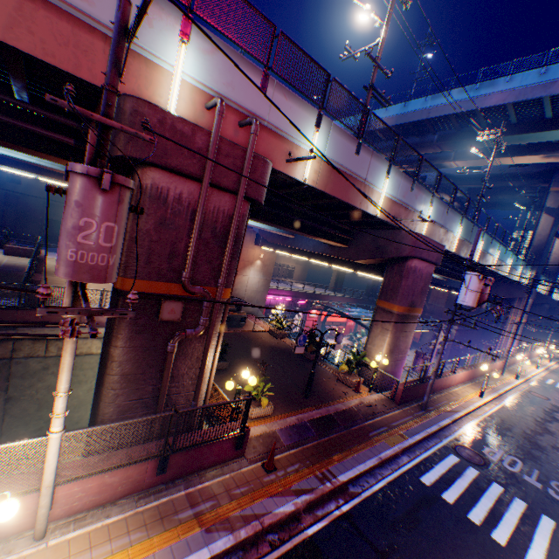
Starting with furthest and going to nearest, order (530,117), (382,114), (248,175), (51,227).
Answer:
(51,227) → (382,114) → (530,117) → (248,175)

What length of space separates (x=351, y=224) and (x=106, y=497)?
55.1 ft

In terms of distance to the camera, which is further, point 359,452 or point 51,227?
point 51,227

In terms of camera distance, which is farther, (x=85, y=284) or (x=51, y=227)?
(x=51, y=227)

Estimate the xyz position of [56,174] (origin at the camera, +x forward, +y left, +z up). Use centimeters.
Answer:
(2136, 1705, 804)

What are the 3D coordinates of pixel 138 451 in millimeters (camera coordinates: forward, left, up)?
(6961, 3513, -4274)

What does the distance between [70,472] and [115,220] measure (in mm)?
5752

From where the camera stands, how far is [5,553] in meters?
5.23

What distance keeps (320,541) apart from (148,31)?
13230 mm

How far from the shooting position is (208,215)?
25.8ft

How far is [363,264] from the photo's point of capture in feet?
62.0

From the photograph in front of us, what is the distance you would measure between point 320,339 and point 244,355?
5.55 metres

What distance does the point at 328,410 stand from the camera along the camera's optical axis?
40.6 ft

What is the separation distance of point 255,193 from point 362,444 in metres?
10.3

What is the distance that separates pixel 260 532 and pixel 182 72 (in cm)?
1183

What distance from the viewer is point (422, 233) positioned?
665 inches

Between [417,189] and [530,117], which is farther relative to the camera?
[530,117]

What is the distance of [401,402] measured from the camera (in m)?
15.1

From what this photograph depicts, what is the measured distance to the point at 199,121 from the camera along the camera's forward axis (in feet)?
25.8

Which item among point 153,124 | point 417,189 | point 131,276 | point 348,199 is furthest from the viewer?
point 417,189

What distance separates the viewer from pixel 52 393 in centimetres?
1448

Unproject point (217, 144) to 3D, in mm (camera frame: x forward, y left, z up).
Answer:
(7500, 1652, 3621)

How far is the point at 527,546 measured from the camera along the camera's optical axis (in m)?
8.39
